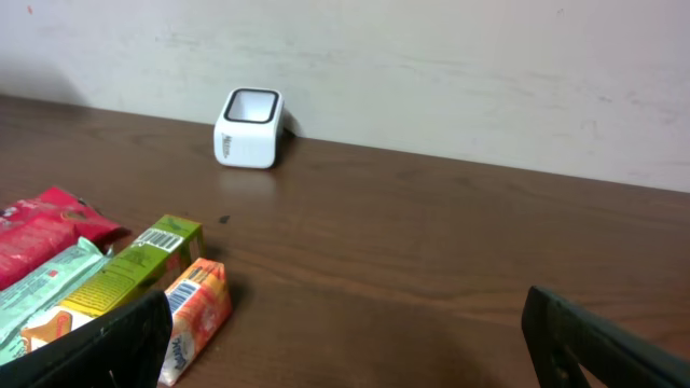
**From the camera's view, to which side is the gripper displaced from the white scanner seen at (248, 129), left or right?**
right

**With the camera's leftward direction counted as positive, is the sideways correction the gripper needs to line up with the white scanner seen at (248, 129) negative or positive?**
positive

